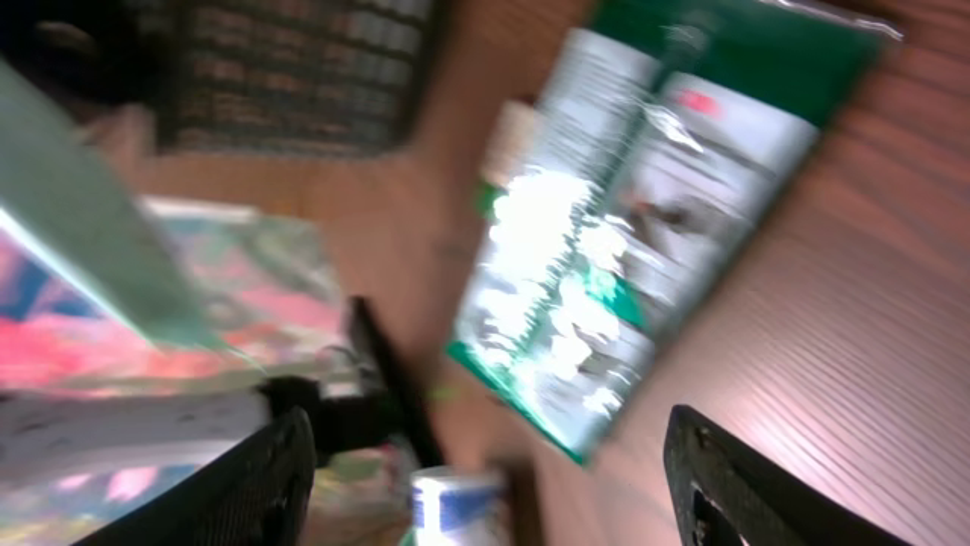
**Determine the axial distance between the fingertips and the packet located at (x=699, y=90). Reply in plain English.**
18.5 cm along the approach axis.

**In the wrist view, how should the gripper be shifted to sit in line with the packet located at (x=699, y=90)? Reply in plain English.**
Adjust 10.7 cm right and 5.2 cm up.

